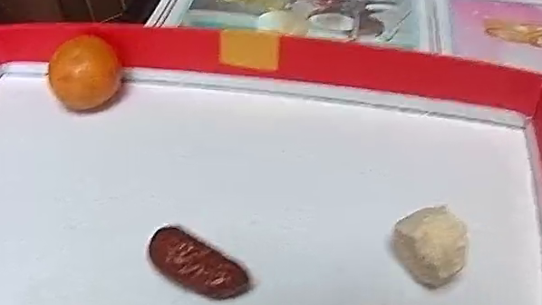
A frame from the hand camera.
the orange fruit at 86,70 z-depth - 22.0 cm.
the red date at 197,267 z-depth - 16.2 cm.
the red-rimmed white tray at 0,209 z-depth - 20.1 cm.
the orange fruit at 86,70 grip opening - 3.0 cm.
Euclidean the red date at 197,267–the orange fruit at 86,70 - 10.5 cm.
